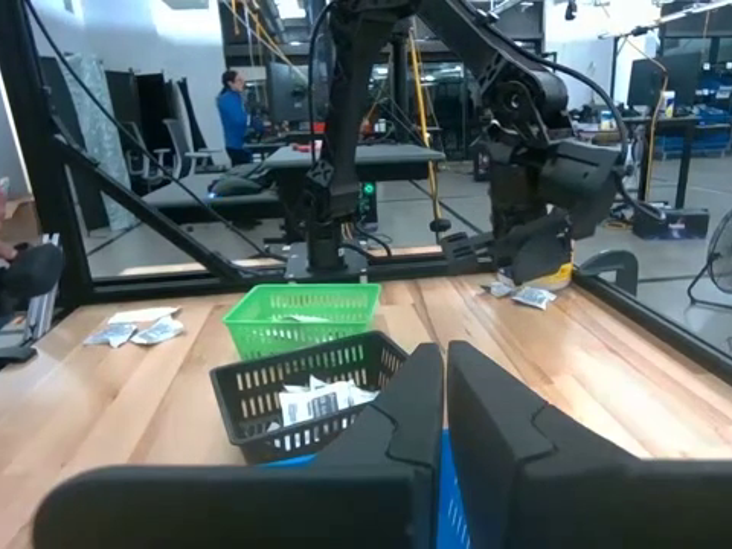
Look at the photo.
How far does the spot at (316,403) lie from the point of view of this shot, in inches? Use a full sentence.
From the viewpoint of this photo, the spot at (316,403) is 15.5 in away.
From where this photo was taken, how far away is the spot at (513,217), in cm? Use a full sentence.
The distance between the lens and the spot at (513,217) is 53.3 cm.
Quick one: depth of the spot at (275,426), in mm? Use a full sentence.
In this image, the depth of the spot at (275,426) is roughly 416 mm.
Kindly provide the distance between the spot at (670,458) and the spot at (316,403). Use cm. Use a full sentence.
The straight-line distance between the spot at (670,458) and the spot at (316,403) is 27.2 cm.
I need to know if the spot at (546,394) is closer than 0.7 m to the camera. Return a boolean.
True
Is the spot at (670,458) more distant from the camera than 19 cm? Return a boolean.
True
